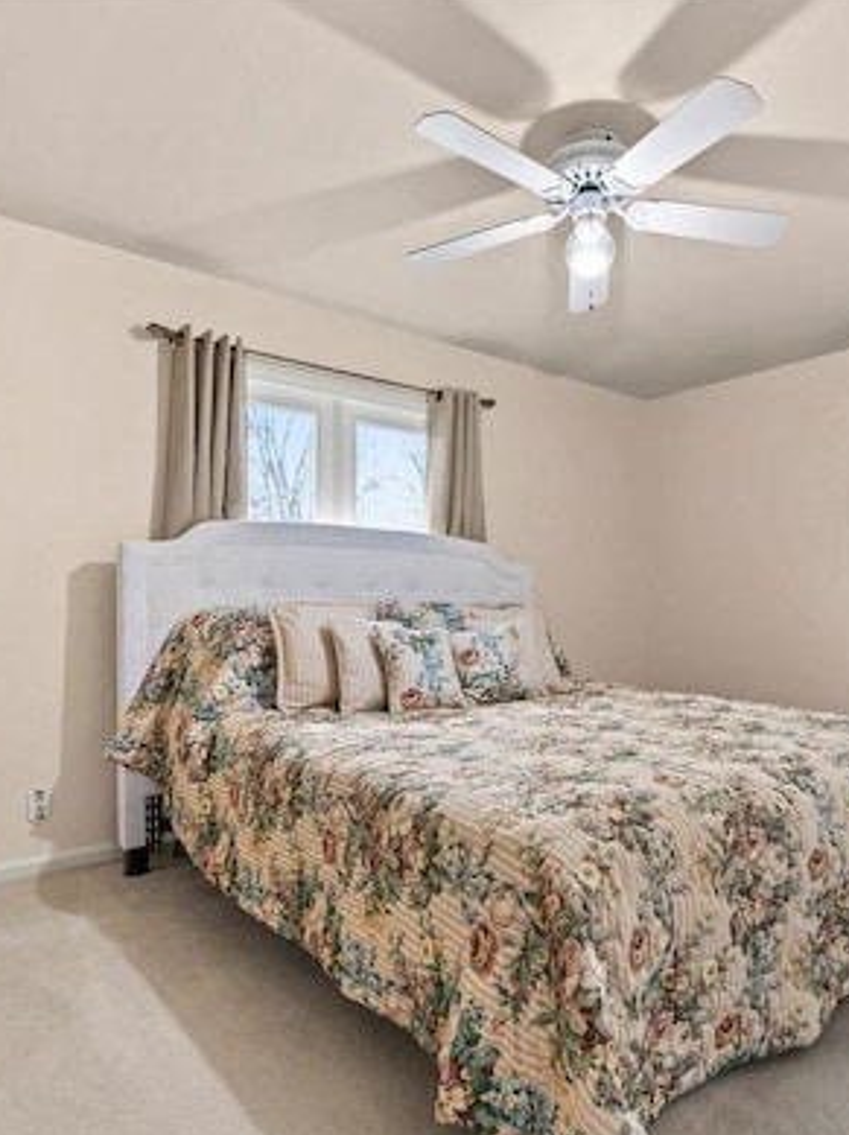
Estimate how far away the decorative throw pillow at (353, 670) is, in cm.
285.2
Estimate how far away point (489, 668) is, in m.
3.174
